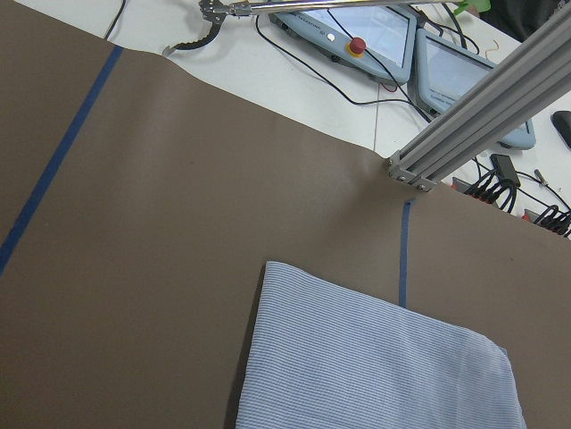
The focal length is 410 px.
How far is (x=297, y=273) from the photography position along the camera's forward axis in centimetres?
43.8

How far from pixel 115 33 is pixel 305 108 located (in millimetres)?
310

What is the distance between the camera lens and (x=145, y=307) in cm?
37.1

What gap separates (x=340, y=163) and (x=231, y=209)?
0.167m

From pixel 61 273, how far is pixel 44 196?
2.97 inches

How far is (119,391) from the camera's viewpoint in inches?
13.22

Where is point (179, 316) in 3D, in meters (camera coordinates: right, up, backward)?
(-0.097, -0.091, -0.379)

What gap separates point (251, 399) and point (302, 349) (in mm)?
67

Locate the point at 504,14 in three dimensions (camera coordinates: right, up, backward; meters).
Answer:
(0.674, 0.622, -1.273)

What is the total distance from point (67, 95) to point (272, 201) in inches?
9.42

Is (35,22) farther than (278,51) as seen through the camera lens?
No

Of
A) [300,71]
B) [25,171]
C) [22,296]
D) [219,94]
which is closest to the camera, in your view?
[22,296]

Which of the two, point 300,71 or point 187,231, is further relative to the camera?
point 300,71

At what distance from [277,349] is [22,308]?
220mm

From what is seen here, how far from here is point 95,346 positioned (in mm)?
343

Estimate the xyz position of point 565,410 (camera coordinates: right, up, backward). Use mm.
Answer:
(347, -240, -511)

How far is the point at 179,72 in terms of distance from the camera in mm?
492

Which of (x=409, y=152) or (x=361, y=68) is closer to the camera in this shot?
(x=409, y=152)

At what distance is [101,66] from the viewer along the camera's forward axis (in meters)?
0.455

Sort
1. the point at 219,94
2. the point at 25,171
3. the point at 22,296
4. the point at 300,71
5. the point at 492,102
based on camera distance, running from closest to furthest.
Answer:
the point at 22,296
the point at 25,171
the point at 492,102
the point at 219,94
the point at 300,71

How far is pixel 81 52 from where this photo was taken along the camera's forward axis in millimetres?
453

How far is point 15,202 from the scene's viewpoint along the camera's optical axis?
14.35 inches

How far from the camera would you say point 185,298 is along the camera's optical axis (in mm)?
387
